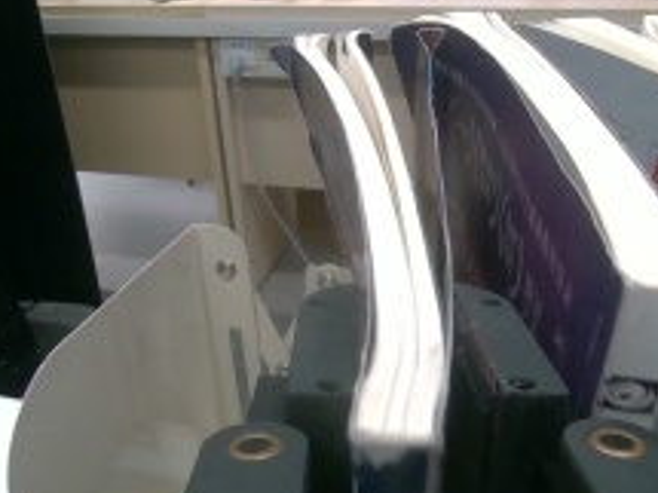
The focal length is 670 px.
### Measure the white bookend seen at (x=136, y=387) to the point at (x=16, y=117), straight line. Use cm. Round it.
Roughly 120cm in a straight line.

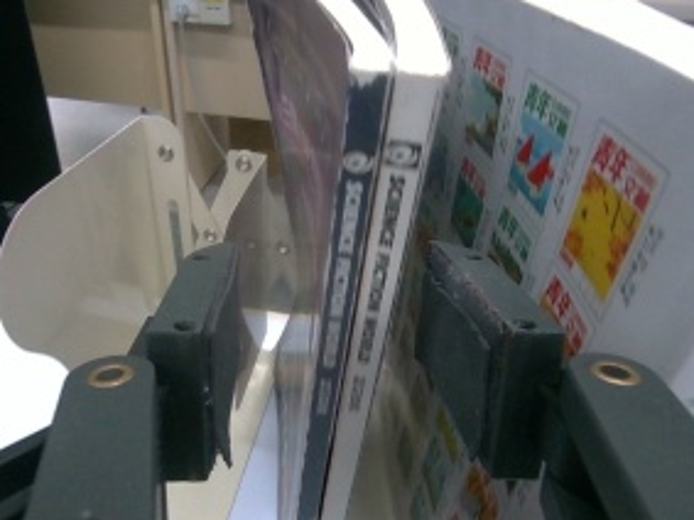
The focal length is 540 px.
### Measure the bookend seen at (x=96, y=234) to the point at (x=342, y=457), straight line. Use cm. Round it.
Roughly 19cm in a straight line.

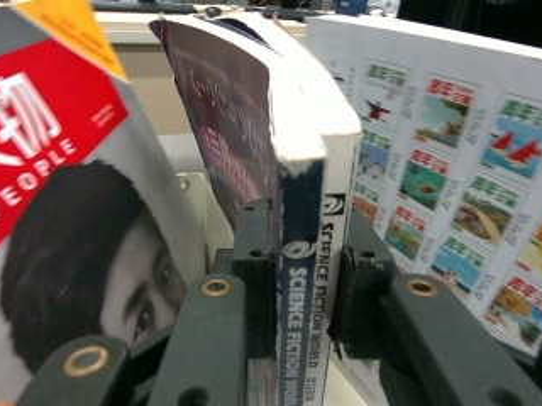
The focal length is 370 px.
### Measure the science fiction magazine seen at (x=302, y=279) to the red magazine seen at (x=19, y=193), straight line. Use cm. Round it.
Roughly 12cm in a straight line.

